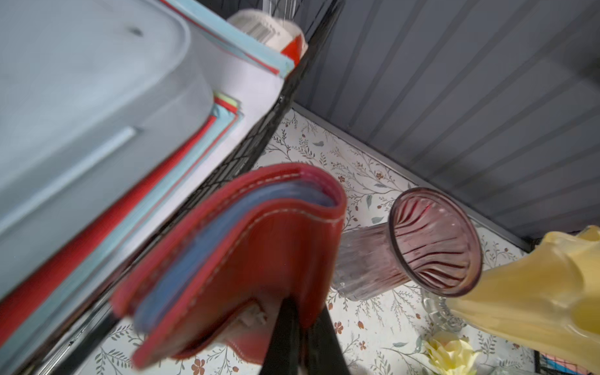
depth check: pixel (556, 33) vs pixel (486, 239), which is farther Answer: Pixel (486, 239) is the more distant one.
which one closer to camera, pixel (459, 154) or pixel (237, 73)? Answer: Pixel (237, 73) is closer.
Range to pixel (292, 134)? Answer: It's about 48.7 cm away.
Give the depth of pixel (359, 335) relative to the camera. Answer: Roughly 35.3 cm.
